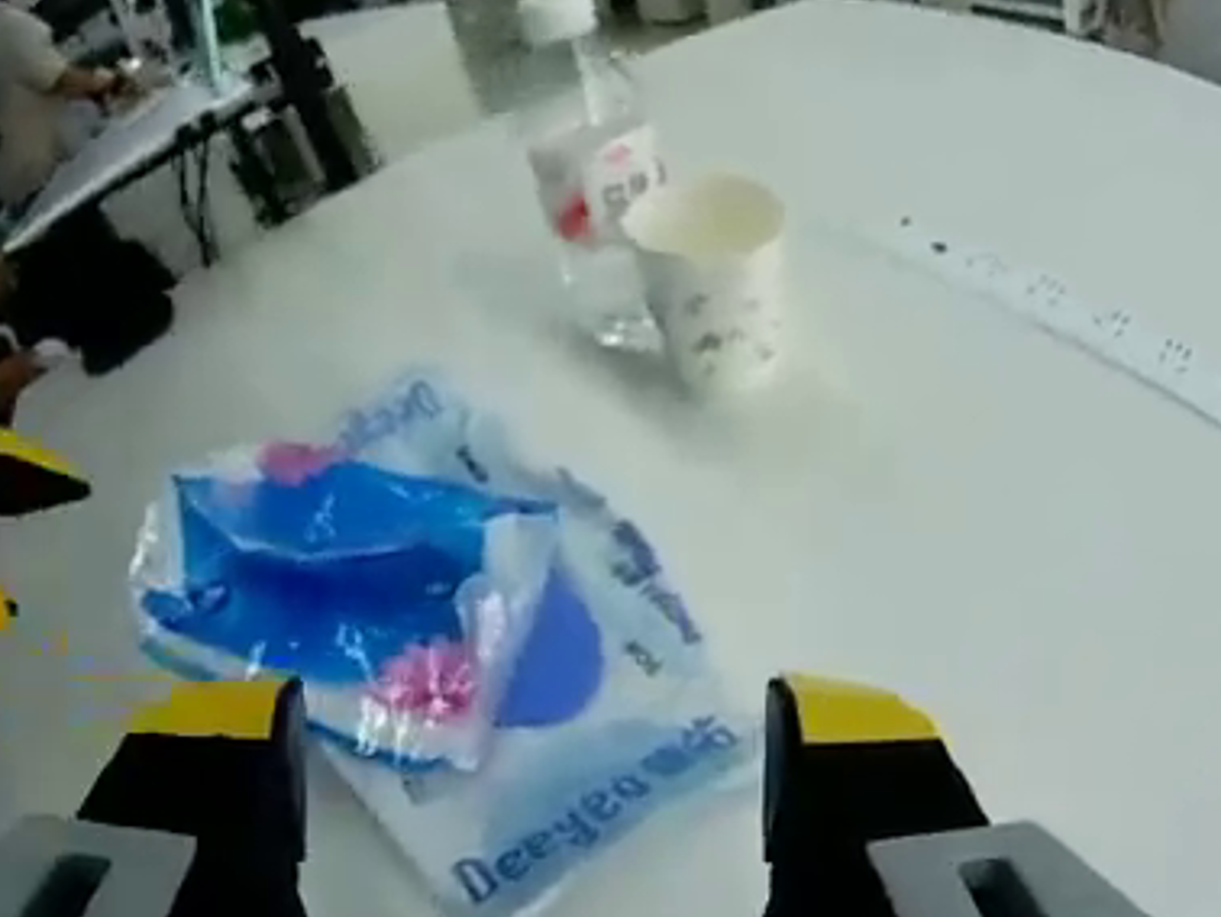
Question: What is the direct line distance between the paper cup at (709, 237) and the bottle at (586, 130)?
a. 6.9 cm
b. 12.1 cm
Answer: a.

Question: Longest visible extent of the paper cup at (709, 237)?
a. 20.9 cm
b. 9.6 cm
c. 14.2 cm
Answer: b.

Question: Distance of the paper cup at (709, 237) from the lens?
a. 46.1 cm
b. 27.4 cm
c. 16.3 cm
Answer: b.

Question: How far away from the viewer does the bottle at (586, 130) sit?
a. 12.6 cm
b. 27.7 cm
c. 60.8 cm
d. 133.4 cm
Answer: b.

